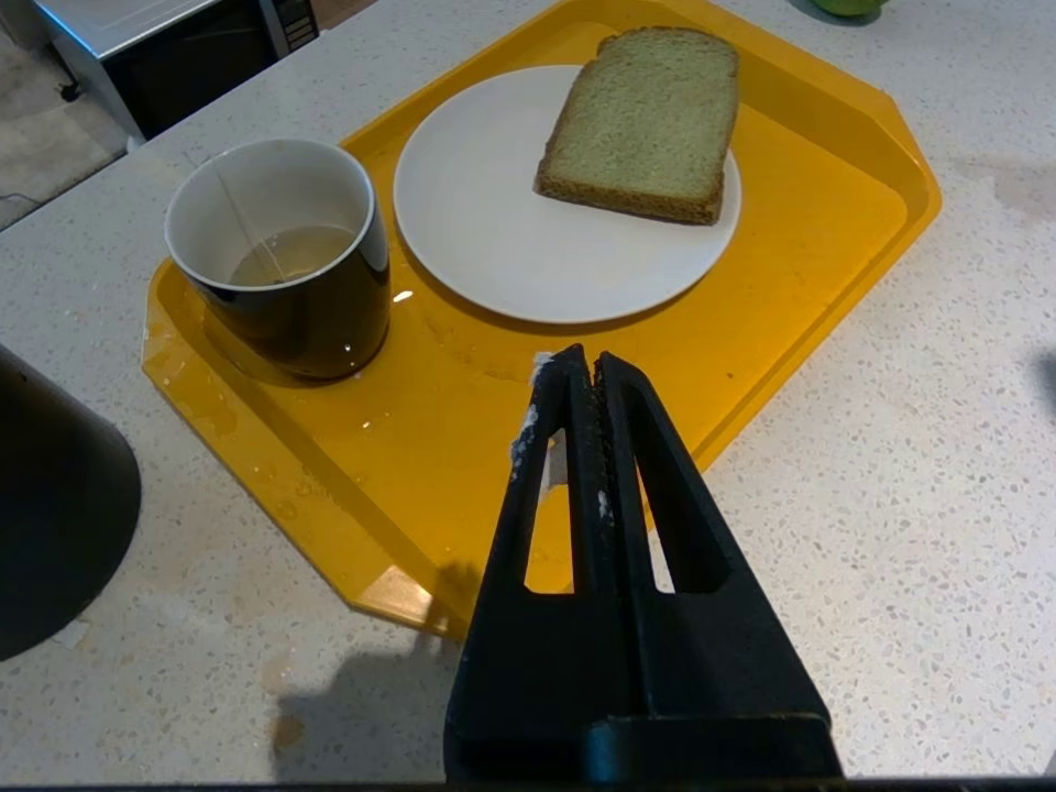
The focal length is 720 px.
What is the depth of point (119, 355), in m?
0.389
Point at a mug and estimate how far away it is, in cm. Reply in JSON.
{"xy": [281, 259], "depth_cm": 36.0}
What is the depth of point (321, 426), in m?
0.364
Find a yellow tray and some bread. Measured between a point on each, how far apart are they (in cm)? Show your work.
Yellow tray: pixel (810, 208), depth: about 43.3 cm
Bread: pixel (644, 120), depth: about 42.3 cm
Difference in the image plane: about 11.3 cm
Depth difference = 43.3 - 42.3 = 1.0 cm
Total distance = sqrt(difference in the image plane^2 + depth difference^2) = sqrt(11.3^2 + 1.0^2) = 11.3 cm
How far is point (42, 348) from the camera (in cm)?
39.3
